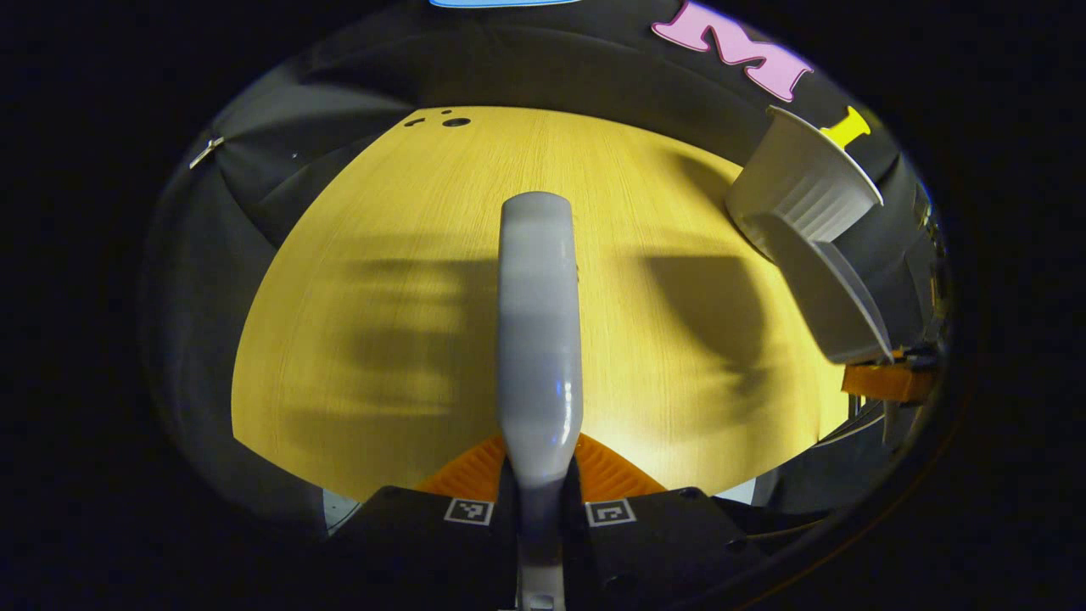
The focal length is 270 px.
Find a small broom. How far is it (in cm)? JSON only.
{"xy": [540, 339], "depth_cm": 10.9}
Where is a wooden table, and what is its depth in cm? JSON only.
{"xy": [382, 255], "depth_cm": 21.3}
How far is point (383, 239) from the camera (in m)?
0.221
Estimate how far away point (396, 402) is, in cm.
16.5
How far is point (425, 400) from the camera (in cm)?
16.9
